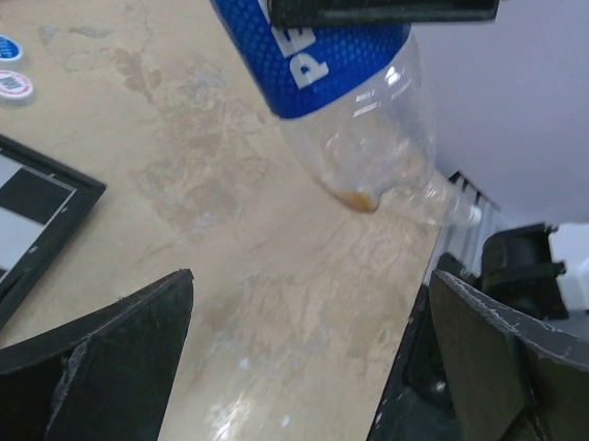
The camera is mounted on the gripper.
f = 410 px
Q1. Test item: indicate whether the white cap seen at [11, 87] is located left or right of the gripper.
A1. Left.

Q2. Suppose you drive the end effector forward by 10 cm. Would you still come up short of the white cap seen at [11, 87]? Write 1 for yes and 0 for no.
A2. 1

